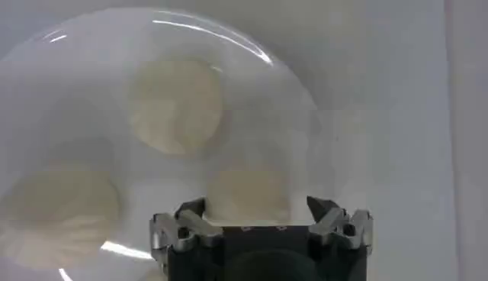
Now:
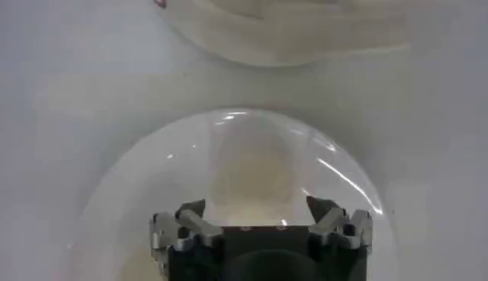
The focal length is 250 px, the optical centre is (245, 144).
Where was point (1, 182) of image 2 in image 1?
out of view
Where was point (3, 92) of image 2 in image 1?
out of view
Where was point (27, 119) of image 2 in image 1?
out of view
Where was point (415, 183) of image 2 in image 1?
[358, 110]
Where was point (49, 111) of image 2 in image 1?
out of view
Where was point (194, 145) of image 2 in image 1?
[101, 52]
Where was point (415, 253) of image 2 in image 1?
[357, 183]
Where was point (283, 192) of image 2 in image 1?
[212, 112]
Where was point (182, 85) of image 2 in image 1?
out of view
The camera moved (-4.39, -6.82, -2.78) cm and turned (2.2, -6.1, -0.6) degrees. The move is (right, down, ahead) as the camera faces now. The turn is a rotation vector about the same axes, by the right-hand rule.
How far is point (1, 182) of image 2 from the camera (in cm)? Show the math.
Same point in image 1: out of view, so can't triangulate
Estimated depth ≈ 23.9 cm
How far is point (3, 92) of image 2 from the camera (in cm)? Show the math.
Same point in image 1: out of view, so can't triangulate
Estimated depth ≈ 24.3 cm
